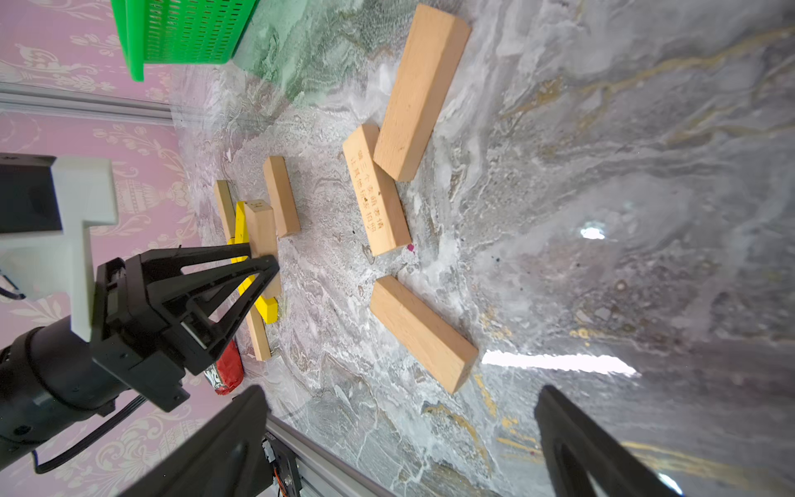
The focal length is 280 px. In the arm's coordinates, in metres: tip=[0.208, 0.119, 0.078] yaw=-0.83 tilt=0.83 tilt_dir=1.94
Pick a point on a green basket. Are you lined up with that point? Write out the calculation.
Green basket: pixel (169, 32)
Where the gripper would land if lowered vertically: (497, 331)
Gap right in the picture ≈ -0.298 m
Gap up in the picture ≈ 0.197 m
Picture right, in the arm's axes = (cos(yaw), sin(yaw)) = (cos(-0.83), sin(-0.83)) = (0.675, -0.738)
Picture up, in the arm's axes = (-sin(yaw), cos(yaw)) = (0.738, 0.675)
Move = gap right × picture right + gap up × picture up = -0.298 × (0.675, -0.738) + 0.197 × (0.738, 0.675) = (-0.056, 0.353) m
Goal = tip + move = (0.208, 0.119) + (-0.056, 0.353) = (0.152, 0.472) m
Length of the move = √((-0.056)² + 0.353²) = 0.357 m
Lined up (within 0.02 m)? 0.357 ≥ 0.02, so no
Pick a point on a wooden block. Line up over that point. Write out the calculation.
Wooden block: pixel (440, 32)
Where the gripper would land if lowered vertically: (497, 331)
Gap right in the picture ≈ -0.027 m
Gap up in the picture ≈ 0.130 m
Picture right, in the arm's axes = (cos(yaw), sin(yaw)) = (cos(-0.83), sin(-0.83)) = (0.675, -0.738)
Picture up, in the arm's axes = (-sin(yaw), cos(yaw)) = (0.738, 0.675)
Move = gap right × picture right + gap up × picture up = -0.027 × (0.675, -0.738) + 0.130 × (0.738, 0.675) = (0.078, 0.108) m
Goal = tip + move = (0.208, 0.119) + (0.078, 0.108) = (0.286, 0.227) m
Length of the move = √(0.078² + 0.108²) = 0.133 m
Lined up before the move (within 0.02 m)? 0.133 ≥ 0.02, so no
